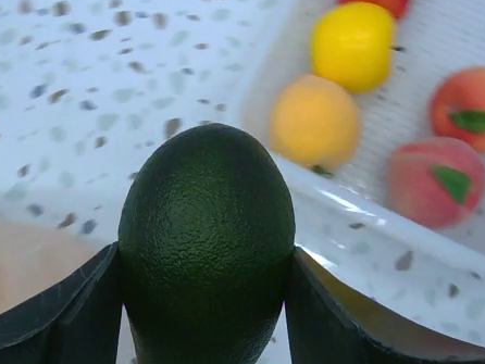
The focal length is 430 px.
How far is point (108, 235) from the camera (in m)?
0.409
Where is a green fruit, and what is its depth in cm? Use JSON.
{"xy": [206, 230], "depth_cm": 12.1}
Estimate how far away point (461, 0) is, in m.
0.436
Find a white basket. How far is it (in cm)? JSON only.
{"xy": [479, 13], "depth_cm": 43.2}
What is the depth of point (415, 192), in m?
0.341
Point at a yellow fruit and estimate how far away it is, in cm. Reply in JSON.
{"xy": [353, 35], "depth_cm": 35.2}
